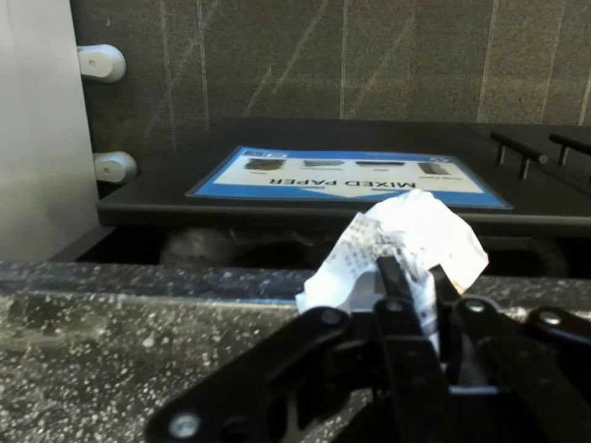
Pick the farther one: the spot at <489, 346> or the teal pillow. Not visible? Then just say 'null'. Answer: null
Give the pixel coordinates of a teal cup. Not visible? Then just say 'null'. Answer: null
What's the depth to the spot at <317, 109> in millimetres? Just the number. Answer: 1028
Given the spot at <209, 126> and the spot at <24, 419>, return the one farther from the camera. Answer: spot at <209, 126>
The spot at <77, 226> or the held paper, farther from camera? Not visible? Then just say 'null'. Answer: spot at <77, 226>
